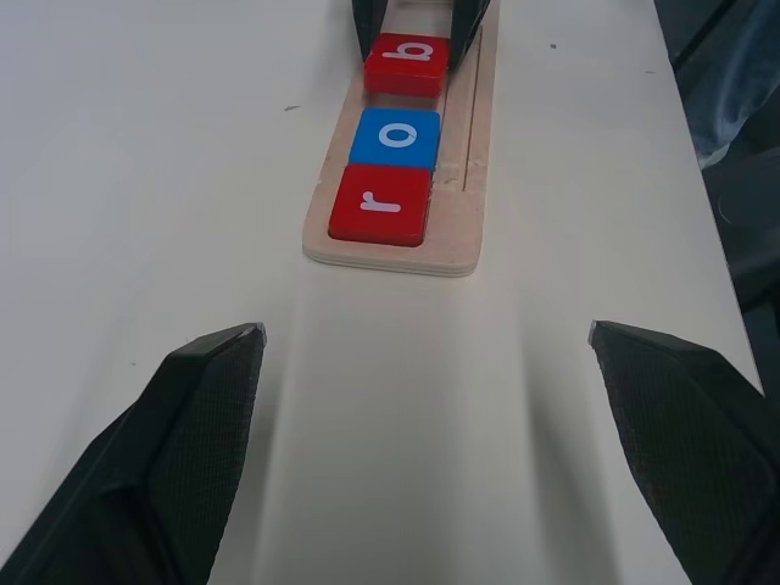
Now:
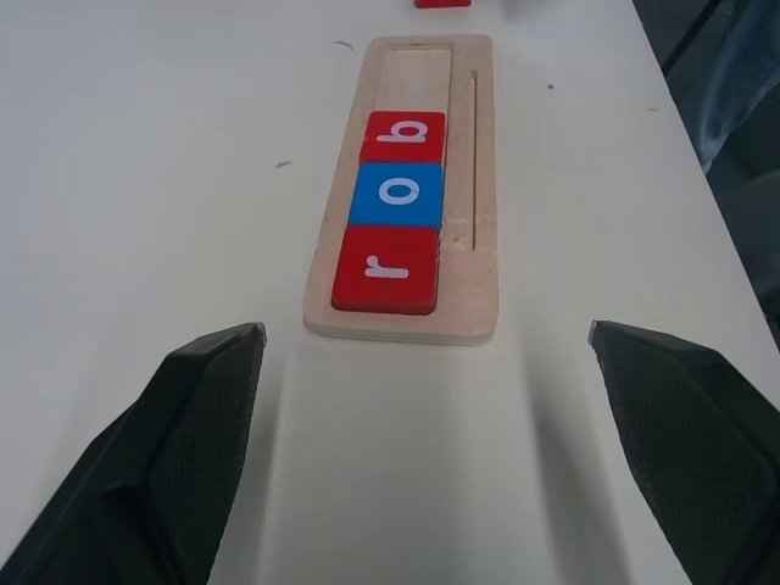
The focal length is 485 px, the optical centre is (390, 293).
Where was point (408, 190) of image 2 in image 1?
[406, 135]
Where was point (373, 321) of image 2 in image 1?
[366, 250]
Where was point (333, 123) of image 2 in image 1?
[340, 71]
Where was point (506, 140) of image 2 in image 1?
[504, 94]
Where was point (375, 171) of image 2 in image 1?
[377, 116]
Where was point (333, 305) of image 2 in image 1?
[329, 234]
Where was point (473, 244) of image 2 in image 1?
[463, 186]
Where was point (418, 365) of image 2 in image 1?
[404, 291]
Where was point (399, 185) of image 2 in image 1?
[398, 130]
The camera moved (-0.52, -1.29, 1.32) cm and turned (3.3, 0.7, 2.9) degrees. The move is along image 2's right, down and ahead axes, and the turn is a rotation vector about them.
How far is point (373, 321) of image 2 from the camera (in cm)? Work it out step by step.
In image 1: (366, 250)
Lens distortion: small
With the camera's turn undone = (366, 250) rotated by (-3.3, -0.7, -2.9) degrees = (359, 279)
Disparity in y = 279 - 321 = -42 px
Pixels from centre = 279 - 293 = -14 px
Depth = (focal length * move down - pixels from centre * move ahead) / disparity = (485 * (-1.29) - (-14) * 1.32) / (-42) = (-625.65 - (-18.48)) / (-42) = -607.17 / (-42) = 14.5 cm
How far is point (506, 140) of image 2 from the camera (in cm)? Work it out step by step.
In image 1: (504, 94)
Lens distortion: small
With the camera's turn undone = (504, 94) rotated by (-3.3, -0.7, -2.9) degrees = (486, 121)
Disparity in x = 486 - 506 = -20 px
Pixels from centre = 486 - 390 = 96 px
Depth = (focal length * move right - pixels from centre * move ahead) / disparity = (485 * (-0.52) - 96 * 1.32) / (-20) = (-252.2 - 126.72) / (-20) = -378.92 / (-20) = 18.9 cm
